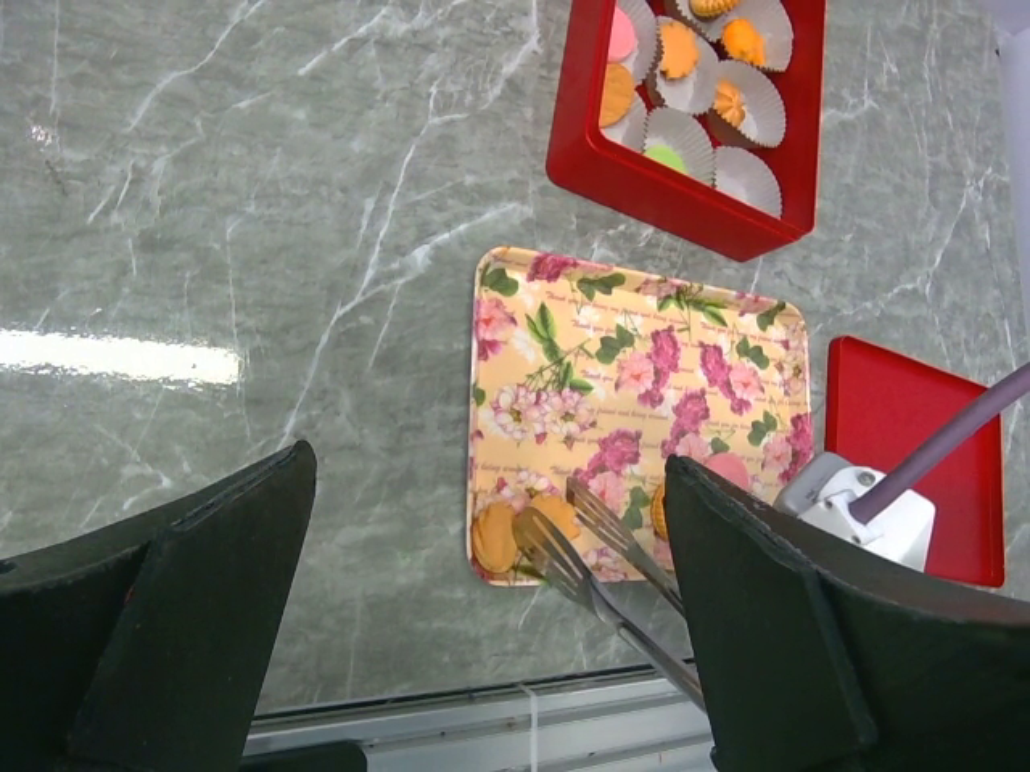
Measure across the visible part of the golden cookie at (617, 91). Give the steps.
True size ≈ 4.0 cm
Edges: (614, 123), (621, 65)
Size in the image = √((621 - 614)² + (123 - 65)²) = 58 px
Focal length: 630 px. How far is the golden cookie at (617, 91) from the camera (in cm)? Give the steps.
Distance from the camera = focal length · true size / size in the image = 630 · 4.0 / 58 = 43.4 cm
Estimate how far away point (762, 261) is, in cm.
53.1
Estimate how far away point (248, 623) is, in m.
0.113
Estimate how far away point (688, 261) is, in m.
0.495
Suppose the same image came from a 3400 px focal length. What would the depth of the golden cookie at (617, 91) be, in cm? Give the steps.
Distance from the camera = focal length · true size / size in the image = 3400 · 4.0 / 58 = 234.5 cm
